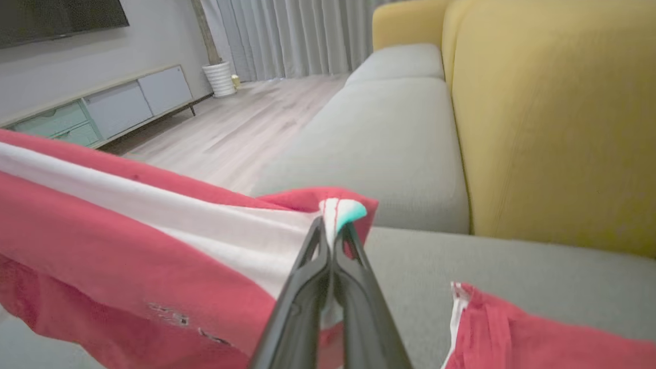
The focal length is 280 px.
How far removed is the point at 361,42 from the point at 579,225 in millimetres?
3579

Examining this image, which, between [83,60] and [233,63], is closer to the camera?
[83,60]

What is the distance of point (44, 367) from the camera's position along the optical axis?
14.08 inches

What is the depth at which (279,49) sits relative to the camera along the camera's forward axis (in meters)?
3.848

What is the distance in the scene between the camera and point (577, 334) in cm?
26.0

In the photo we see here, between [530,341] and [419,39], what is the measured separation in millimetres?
2751

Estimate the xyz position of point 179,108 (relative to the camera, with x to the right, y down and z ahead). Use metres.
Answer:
(-1.450, -0.741, 2.778)

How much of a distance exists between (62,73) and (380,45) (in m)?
2.628

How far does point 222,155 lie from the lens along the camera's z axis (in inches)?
75.67

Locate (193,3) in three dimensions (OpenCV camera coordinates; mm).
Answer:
(-1516, -2038, 3224)

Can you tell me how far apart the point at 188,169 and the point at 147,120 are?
40.47 inches

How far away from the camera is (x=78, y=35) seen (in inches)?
87.06

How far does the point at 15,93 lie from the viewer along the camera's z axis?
1850 millimetres

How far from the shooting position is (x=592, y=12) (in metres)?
0.388

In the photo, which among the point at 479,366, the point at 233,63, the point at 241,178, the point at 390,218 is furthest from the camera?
the point at 233,63

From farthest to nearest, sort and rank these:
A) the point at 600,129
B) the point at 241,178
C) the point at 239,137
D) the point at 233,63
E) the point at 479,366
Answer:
1. the point at 233,63
2. the point at 239,137
3. the point at 241,178
4. the point at 600,129
5. the point at 479,366

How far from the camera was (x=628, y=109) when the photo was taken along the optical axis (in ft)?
1.208

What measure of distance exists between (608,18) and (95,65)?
3.144 metres

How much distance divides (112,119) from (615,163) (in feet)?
9.092

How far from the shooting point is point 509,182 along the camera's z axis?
490mm

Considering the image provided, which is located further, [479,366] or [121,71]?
[121,71]

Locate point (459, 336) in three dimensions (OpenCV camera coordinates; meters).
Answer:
(0.140, 0.161, 0.287)

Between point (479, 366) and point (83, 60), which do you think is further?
point (83, 60)
